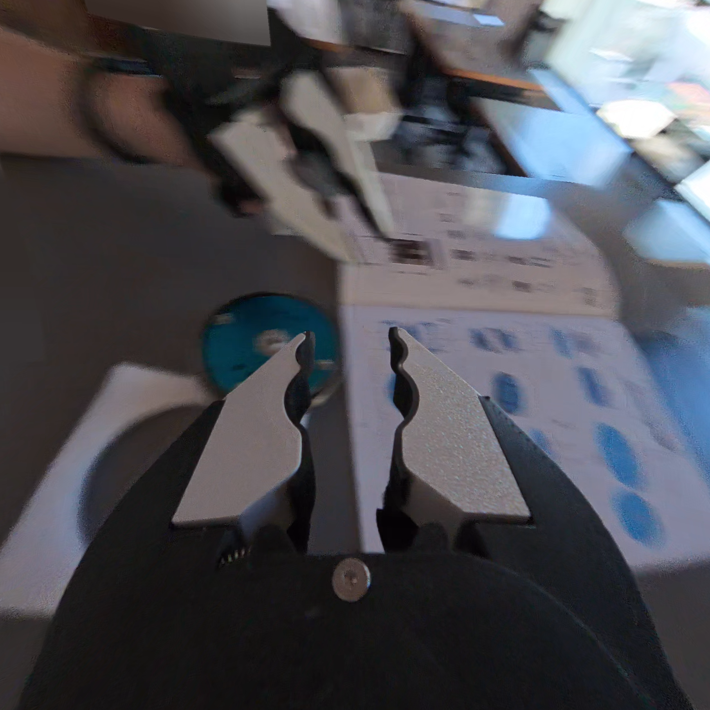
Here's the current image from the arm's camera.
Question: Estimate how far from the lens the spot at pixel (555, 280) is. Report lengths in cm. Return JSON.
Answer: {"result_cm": 31.8}

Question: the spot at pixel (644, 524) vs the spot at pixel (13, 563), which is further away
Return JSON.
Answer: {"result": "spot at pixel (644, 524)"}

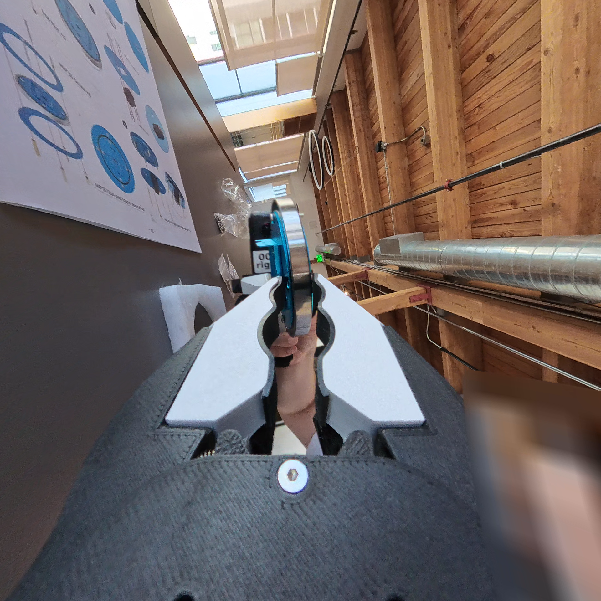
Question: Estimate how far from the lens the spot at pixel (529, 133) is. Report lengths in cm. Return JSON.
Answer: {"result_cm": 206.8}

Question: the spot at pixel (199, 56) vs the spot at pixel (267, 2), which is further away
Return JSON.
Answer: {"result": "spot at pixel (199, 56)"}

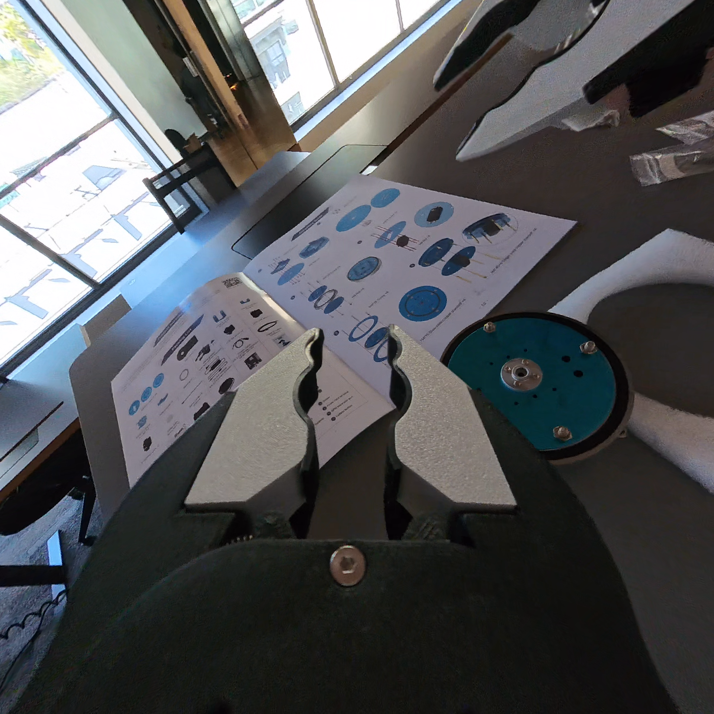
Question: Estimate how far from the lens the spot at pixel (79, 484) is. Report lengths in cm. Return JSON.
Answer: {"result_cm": 155.5}

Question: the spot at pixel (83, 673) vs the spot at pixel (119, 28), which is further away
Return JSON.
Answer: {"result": "spot at pixel (119, 28)"}

